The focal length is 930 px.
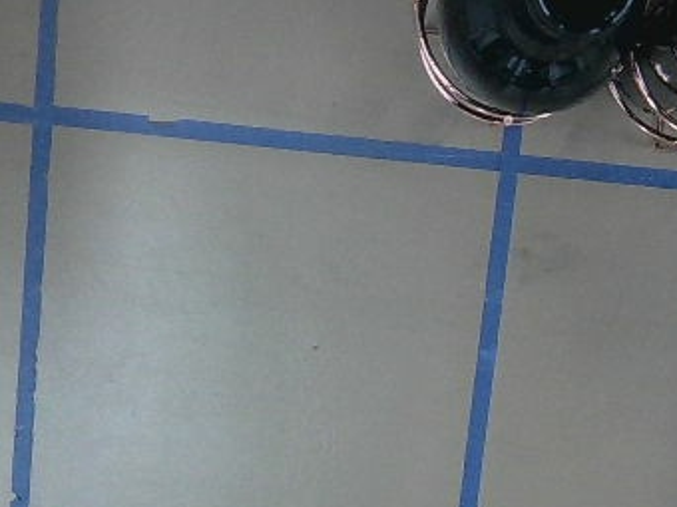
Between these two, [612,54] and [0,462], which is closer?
[612,54]

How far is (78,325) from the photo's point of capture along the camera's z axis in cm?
51.5

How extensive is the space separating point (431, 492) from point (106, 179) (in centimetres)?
24.1

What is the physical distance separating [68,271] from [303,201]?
131 millimetres

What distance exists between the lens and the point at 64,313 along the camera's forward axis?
515 mm

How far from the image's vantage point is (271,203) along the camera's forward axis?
0.498 meters

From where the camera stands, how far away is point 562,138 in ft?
1.569

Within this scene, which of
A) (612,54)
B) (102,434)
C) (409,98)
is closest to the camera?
(612,54)

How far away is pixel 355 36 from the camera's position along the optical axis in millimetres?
485

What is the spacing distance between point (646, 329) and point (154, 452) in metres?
0.276

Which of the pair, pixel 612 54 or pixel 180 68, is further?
pixel 180 68

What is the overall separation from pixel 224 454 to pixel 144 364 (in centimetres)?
6.5

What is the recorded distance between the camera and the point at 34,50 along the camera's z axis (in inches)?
19.81

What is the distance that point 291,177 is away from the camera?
19.51 inches

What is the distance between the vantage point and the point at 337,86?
1.603 ft

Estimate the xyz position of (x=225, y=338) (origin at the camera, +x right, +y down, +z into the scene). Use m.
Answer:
(-0.060, 0.046, 0.507)

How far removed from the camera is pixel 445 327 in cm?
49.5

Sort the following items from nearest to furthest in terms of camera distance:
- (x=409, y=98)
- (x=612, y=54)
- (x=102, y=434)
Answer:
1. (x=612, y=54)
2. (x=409, y=98)
3. (x=102, y=434)

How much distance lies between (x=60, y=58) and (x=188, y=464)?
0.225 metres

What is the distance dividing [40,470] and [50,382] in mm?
50

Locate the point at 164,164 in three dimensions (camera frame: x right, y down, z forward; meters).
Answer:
(-0.090, -0.047, 0.502)

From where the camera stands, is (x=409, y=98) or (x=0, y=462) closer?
(x=409, y=98)

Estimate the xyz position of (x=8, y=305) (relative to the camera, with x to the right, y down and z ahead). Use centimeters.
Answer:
(-17.4, 2.8, 51.8)
